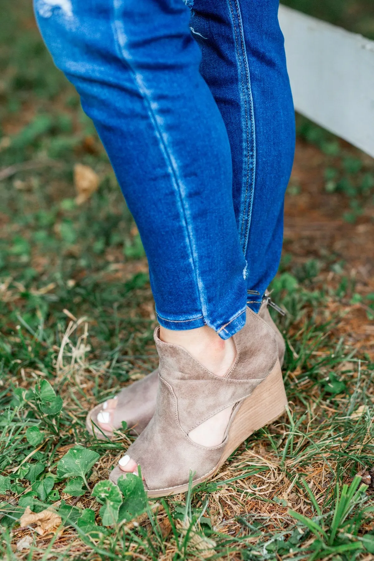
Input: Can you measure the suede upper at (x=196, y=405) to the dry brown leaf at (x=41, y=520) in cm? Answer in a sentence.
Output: From the suede upper at (x=196, y=405) to the dry brown leaf at (x=41, y=520) it is 20.4 cm.
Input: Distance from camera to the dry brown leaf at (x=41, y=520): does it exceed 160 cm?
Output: No.
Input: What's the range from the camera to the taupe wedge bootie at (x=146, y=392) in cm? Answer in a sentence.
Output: The estimated depth of the taupe wedge bootie at (x=146, y=392) from the camera is 91.5 cm.
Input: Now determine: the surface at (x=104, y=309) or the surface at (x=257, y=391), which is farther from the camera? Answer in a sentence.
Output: Of the surface at (x=104, y=309) and the surface at (x=257, y=391), the more distant from the viewpoint is the surface at (x=104, y=309).
